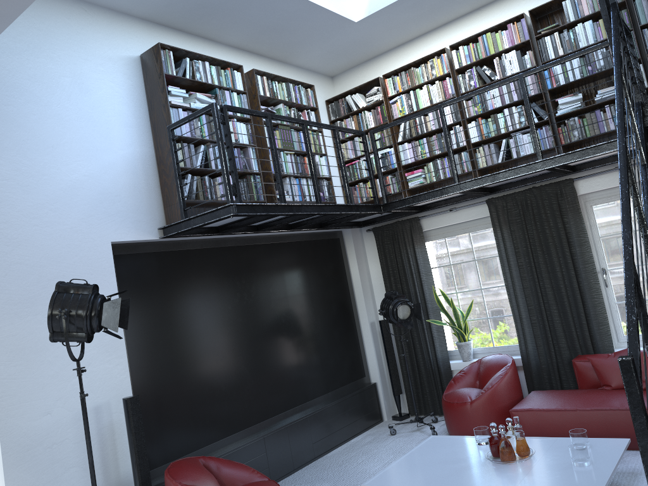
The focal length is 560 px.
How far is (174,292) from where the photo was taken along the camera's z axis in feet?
16.5

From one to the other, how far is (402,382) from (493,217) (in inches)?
95.2

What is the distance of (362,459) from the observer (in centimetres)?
562

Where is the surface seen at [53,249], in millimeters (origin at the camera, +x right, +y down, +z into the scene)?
(-2001, 215, 4147)

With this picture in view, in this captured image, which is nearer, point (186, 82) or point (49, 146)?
point (49, 146)

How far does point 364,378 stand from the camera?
6.94 metres

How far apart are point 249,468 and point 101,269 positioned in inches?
76.0

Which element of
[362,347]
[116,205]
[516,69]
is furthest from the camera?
[362,347]

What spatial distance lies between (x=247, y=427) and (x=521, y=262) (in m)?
3.30

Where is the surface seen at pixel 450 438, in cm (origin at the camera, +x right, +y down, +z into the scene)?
(112, 193, 496)

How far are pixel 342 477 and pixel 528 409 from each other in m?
1.82

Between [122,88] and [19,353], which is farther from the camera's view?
[122,88]

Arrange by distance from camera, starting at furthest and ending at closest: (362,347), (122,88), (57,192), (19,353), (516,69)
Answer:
(362,347), (516,69), (122,88), (57,192), (19,353)

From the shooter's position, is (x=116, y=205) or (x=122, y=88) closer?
(x=116, y=205)

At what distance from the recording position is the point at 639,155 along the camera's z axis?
3106 mm

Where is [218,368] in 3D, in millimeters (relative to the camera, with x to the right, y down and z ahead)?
(-984, 1383, 5236)

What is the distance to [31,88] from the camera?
428 centimetres

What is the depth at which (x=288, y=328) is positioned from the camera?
6084 millimetres

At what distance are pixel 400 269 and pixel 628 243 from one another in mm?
4704

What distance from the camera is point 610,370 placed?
5.09 metres

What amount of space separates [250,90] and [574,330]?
4176 millimetres

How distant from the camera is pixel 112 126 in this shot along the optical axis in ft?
15.7

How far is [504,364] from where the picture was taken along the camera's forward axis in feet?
18.9
